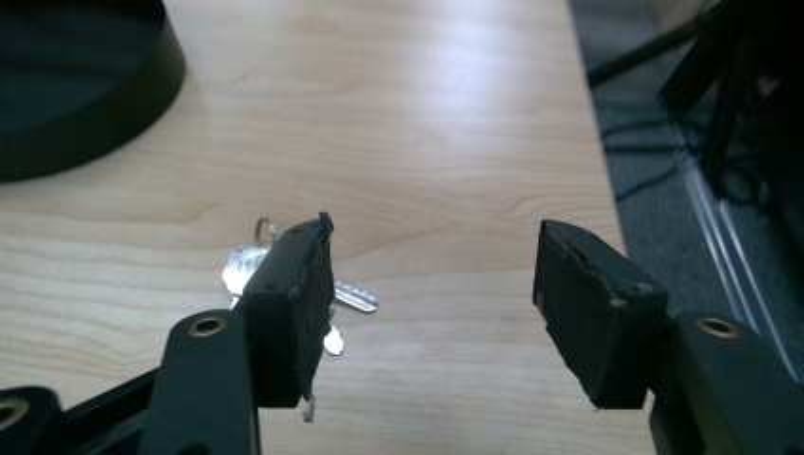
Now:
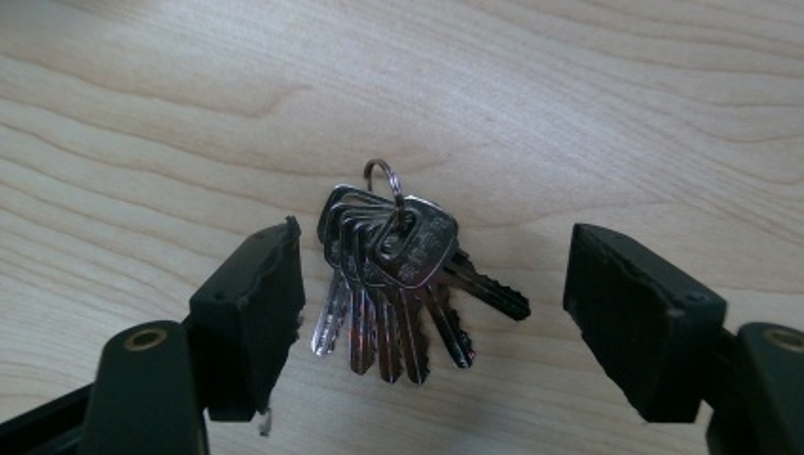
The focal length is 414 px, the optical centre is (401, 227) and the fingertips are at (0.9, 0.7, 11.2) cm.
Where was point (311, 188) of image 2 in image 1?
[221, 254]
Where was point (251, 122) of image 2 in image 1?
[183, 225]
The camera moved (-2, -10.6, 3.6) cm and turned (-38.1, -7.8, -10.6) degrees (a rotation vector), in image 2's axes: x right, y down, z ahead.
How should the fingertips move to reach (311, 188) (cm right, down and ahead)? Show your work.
Match in image 1: (221, 254)
Lens distortion: small
Without the rotation = (221, 254) rotated by (38.1, 7.8, 10.6) degrees = (280, -86)
Parallax in y = -86 - 188 = -274 px
Pixels from centre = -86 - 227 = -313 px
Depth = (focal length * move down - pixels from centre * move ahead) / parallax = (414 * (-10.6) - (-313) * 3.6) / (-274) = (-4388.4 - (-1126.8)) / (-274) = -3261.6 / (-274) = 11.9 cm
Right of the camera = (x - centre x) * depth / focal length = (311 - 401) * 11.9 / 414 = -2.6 cm
Down from the camera = (y - centre y) * depth / focal length = (188 - 227) * 11.9 / 414 = -1.1 cm
Offset = (right, down, depth) - fingertips = (-2.6, -1.1, 11.9) - (0.9, 0.7, 11.2) = (-3.5, -1.8, 0.7) cm
Would the fingertips close on that exact spot? maybe
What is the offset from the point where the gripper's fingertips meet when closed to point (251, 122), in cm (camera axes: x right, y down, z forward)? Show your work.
Match in image 1: (183, 225)
Lens distortion: small
Without the rotation = (183, 225) rotated by (38.1, 7.8, 10.6) degrees = (233, -138)
Parallax in y = -138 - 122 = -260 px
Pixels from centre = -138 - 227 = -365 px
Depth = (focal length * move down - pixels from centre * move ahead) / parallax = (414 * (-10.6) - (-365) * 3.6) / (-260) = (-4388.4 - (-1314)) / (-260) = -3074.4 / (-260) = 11.8 cm
Right of the camera = (x - centre x) * depth / focal length = (251 - 401) * 11.8 / 414 = -4.3 cm
Down from the camera = (y - centre y) * depth / focal length = (122 - 227) * 11.8 / 414 = -3.0 cm
Offset = (right, down, depth) - fingertips = (-4.3, -3.0, 11.8) - (0.9, 0.7, 11.2) = (-5.2, -3.7, 0.6) cm
Would the fingertips close on that exact spot? no
